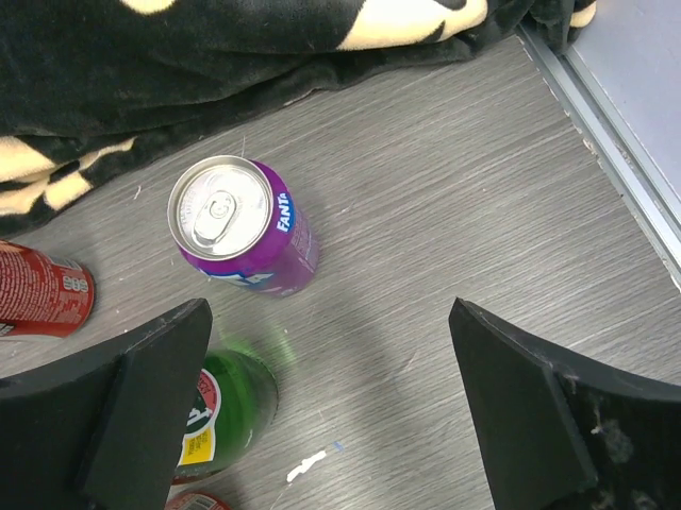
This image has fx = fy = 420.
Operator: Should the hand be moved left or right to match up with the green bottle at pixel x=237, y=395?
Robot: left
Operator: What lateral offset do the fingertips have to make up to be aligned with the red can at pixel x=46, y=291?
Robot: My estimate is 18.7 cm left.
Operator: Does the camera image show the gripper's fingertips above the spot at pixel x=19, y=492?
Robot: Yes.
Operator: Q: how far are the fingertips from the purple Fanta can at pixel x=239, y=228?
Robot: approx 7.6 cm
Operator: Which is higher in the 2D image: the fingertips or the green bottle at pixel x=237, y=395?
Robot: The fingertips are higher in the 2D image.
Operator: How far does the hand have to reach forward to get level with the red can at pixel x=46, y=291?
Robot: 7.6 cm ahead.
